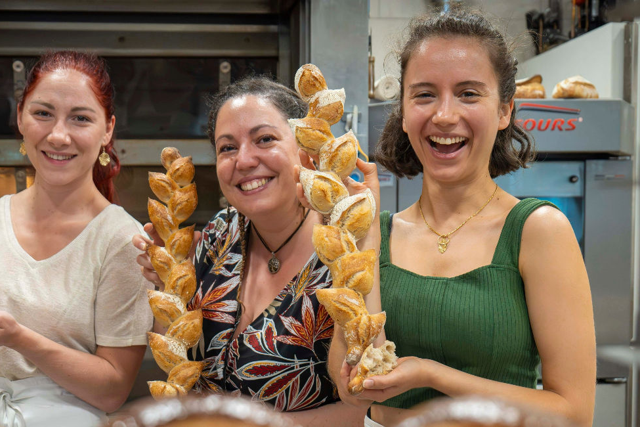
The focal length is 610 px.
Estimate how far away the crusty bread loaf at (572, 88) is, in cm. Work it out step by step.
Endpoints: (552, 92), (598, 92)
Real size ≈ 20.5 cm
Size in the image = 598 − 552 = 46 px
Distance = focal length × real size / size in the image = 610 × 20.5 / 46 = 271.8 cm
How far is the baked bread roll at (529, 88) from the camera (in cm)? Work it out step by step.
Endpoints: (514, 95), (545, 95)
Real size ≈ 14.5 cm
Size in the image = 545 − 514 = 31 px
Distance = focal length × real size / size in the image = 610 × 14.5 / 31 = 285.3 cm
